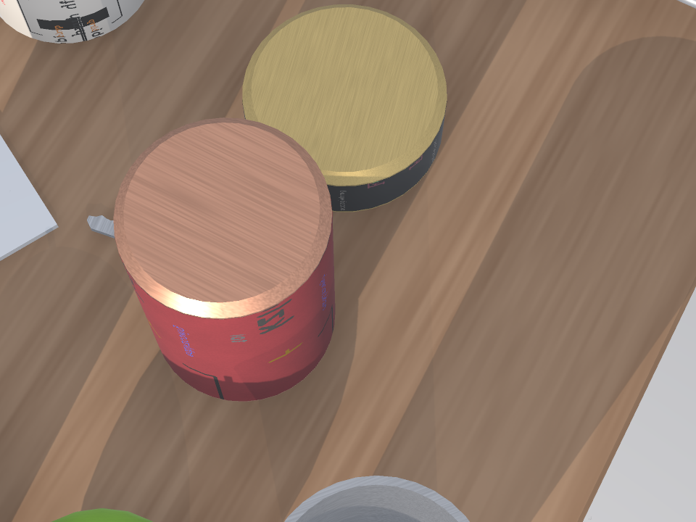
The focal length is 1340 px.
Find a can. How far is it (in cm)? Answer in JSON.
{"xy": [230, 255], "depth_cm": 44.2}
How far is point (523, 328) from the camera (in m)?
0.55
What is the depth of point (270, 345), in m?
0.47
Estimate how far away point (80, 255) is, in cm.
56.1
